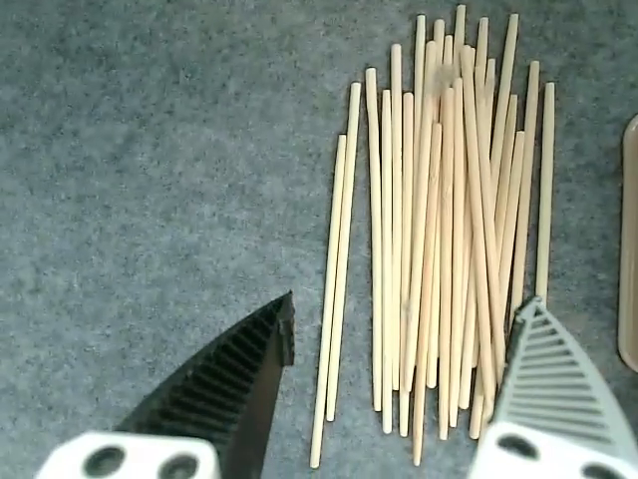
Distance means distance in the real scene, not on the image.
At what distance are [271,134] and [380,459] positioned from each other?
19.9 centimetres

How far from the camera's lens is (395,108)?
0.240 m

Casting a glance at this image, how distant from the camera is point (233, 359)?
105 mm

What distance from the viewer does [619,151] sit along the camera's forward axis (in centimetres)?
24.3

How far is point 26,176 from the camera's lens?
25.7 centimetres

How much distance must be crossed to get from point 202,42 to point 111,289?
148 mm

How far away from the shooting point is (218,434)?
0.273ft

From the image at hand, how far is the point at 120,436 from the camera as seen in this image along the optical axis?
0.252 ft

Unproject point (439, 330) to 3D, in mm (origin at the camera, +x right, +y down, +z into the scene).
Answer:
(72, 54, 254)

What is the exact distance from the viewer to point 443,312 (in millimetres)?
251

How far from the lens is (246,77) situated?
0.244 m

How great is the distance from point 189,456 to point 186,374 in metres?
0.025

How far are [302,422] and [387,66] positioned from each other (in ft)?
0.682

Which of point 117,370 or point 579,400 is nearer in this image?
point 579,400

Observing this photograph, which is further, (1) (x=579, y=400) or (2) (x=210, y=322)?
(2) (x=210, y=322)

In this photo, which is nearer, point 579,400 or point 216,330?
point 579,400

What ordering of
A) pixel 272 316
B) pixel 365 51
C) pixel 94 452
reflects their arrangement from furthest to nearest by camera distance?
pixel 365 51 → pixel 272 316 → pixel 94 452

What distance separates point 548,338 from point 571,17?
0.672 feet

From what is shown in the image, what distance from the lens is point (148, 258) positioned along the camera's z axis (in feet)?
0.852

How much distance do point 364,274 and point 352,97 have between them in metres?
0.097

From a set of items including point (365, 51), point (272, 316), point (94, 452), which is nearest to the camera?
point (94, 452)

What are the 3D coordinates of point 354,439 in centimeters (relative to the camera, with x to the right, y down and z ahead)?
(2.6, 12.2, 27.0)

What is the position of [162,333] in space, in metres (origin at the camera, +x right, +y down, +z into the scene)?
(-0.086, 0.058, 0.266)
